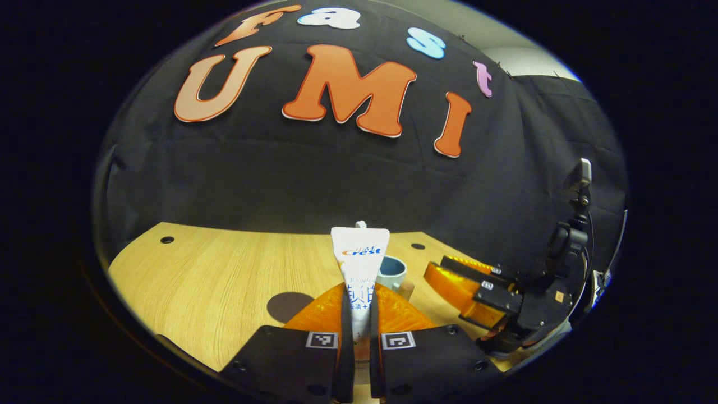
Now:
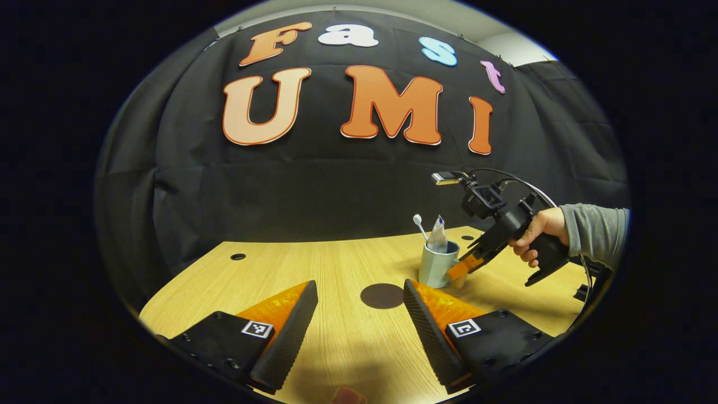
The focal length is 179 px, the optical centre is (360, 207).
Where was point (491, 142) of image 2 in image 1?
[462, 144]
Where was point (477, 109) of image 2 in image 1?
[452, 106]
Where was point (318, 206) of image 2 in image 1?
[247, 194]
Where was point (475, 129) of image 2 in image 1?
[446, 127]
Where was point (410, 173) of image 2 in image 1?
[358, 167]
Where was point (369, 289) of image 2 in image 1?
[280, 297]
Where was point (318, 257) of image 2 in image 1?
[239, 251]
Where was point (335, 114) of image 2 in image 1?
[281, 93]
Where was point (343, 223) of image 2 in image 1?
[274, 215]
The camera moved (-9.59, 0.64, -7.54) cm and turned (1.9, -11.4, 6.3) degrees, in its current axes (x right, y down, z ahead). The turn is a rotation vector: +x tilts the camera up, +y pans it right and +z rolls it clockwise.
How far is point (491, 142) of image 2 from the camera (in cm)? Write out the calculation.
In image 1: (462, 144)
Lens distortion: too large to triangulate
Estimated depth ≈ 62.8 cm
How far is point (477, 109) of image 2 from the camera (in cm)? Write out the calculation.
In image 1: (452, 106)
Lens distortion: too large to triangulate
Estimated depth ≈ 55.6 cm
